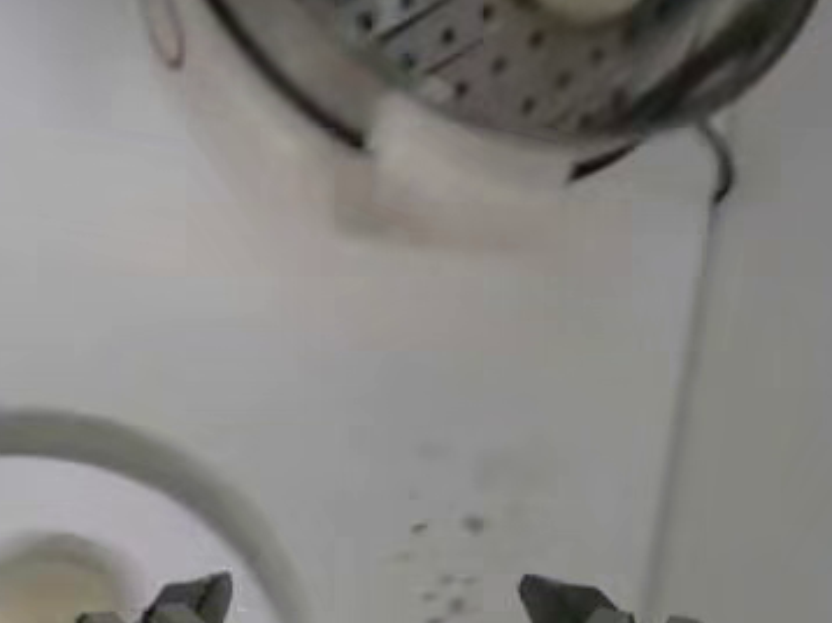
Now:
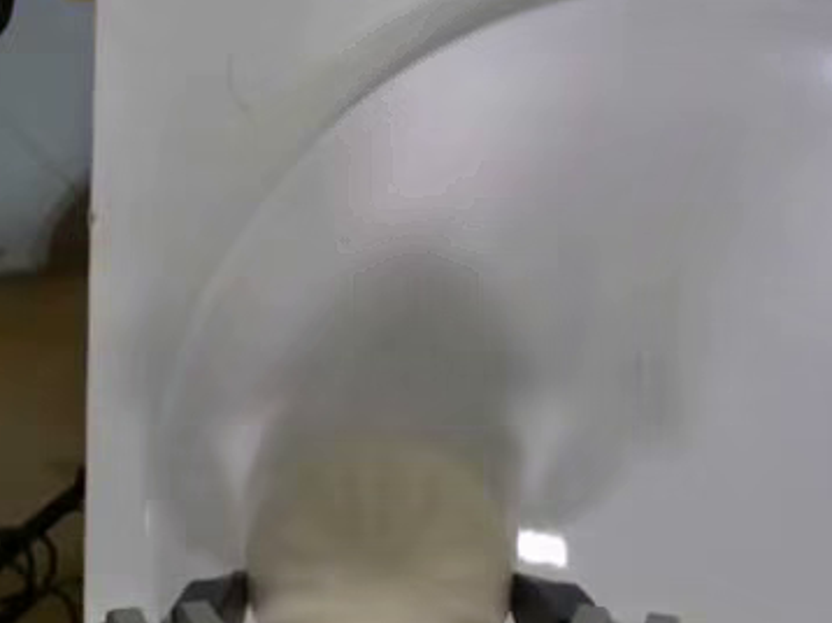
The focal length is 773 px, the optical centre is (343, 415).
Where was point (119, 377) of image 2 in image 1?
out of view
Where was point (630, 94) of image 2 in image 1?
[26, 500]
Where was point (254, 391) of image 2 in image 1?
out of view
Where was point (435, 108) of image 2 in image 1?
out of view
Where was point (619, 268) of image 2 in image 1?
[10, 590]
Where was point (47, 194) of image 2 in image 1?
out of view
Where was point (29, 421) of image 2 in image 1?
out of view
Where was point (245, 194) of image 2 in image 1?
out of view
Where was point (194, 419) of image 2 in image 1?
out of view
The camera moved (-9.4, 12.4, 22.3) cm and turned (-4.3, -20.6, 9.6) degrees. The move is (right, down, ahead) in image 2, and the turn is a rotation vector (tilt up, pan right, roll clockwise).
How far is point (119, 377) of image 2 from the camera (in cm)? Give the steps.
In image 1: out of view, so can't triangulate
Estimated depth ≈ 25.8 cm
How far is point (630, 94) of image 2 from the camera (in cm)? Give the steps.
In image 1: (26, 500)
Lens distortion: small
Without the rotation = (26, 500) rotated by (4.3, 20.6, -9.6) degrees = (332, 463)
Disparity in y = 463 − 94 = 369 px
Pixels from centre = 463 − 415 = 48 px
Depth = (focal length × move down − pixels from centre × move ahead) ÷ disparity = (773 × 12.4 − 48 × 22.3) ÷ 369 = (9585.2 − 1070.4) ÷ 369 = 8514.8 ÷ 369 = 23.1 cm
